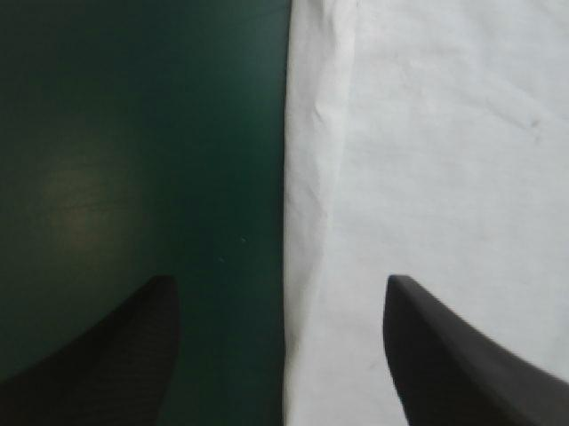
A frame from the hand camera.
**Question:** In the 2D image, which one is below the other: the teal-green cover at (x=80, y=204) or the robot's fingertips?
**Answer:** the robot's fingertips

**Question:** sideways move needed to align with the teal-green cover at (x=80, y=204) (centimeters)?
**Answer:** left: 8.9 cm

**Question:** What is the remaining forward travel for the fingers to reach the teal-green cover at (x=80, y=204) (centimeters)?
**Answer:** about 8.1 cm

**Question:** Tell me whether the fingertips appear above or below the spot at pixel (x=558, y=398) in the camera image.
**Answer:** above

